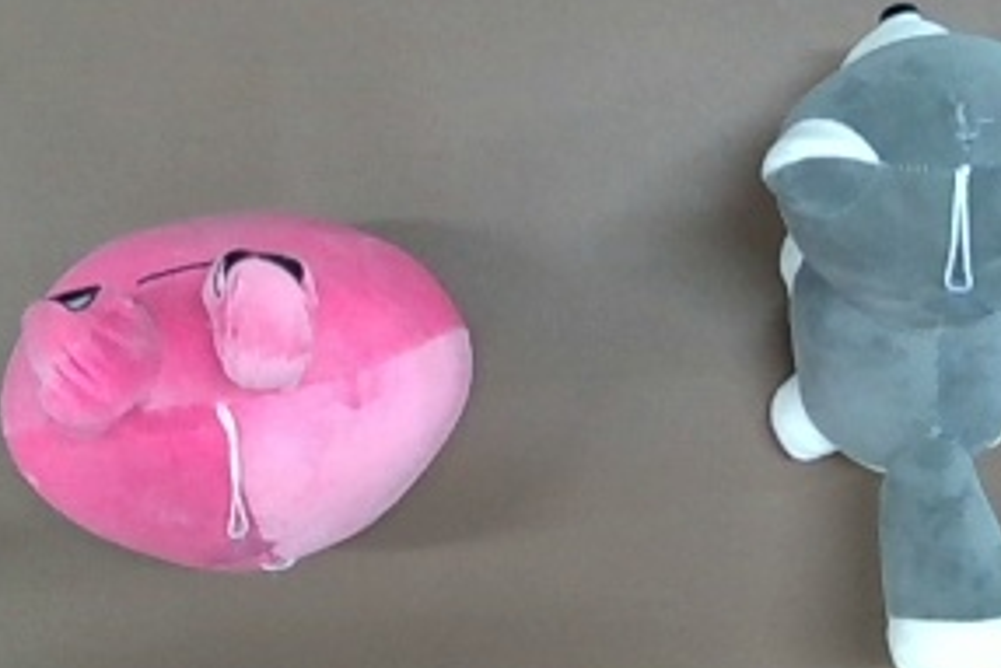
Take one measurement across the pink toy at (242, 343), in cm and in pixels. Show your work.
Actual size ≈ 14.0 cm
Edge pixels: (206, 565), (264, 216)
Size in the image = √((264 − 206)² + (565 − 216)²) = 354 px
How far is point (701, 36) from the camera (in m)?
0.640
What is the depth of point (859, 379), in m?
0.558
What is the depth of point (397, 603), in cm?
64.4
